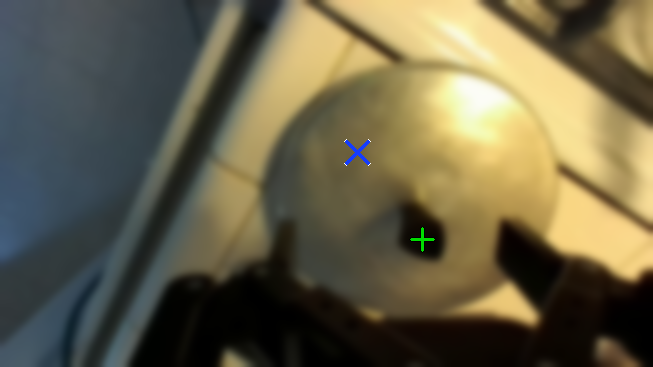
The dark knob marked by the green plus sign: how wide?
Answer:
2.1 cm.
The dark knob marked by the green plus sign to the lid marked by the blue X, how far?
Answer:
5.6 cm.
